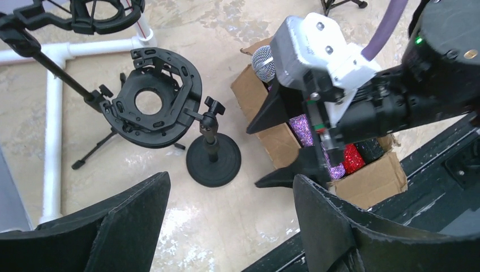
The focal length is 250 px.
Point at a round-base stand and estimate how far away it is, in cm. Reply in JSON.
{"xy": [212, 174], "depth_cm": 48.0}
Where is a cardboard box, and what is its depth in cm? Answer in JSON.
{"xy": [377, 181], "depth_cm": 37.8}
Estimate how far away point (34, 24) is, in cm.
22.1
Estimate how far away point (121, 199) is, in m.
0.10
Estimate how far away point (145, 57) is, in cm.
25.9
